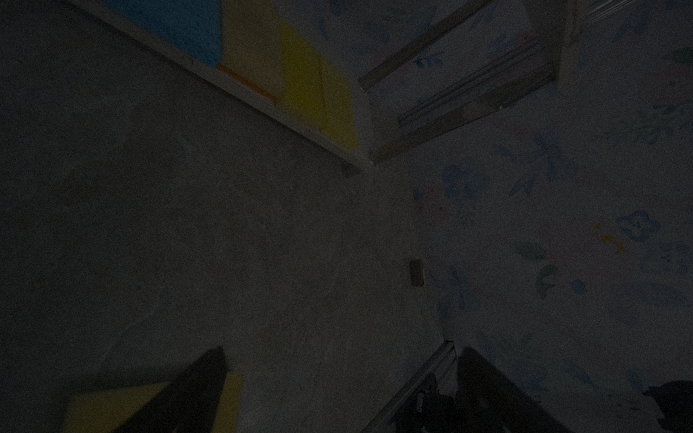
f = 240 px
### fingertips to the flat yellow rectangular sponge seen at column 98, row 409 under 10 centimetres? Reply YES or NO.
NO

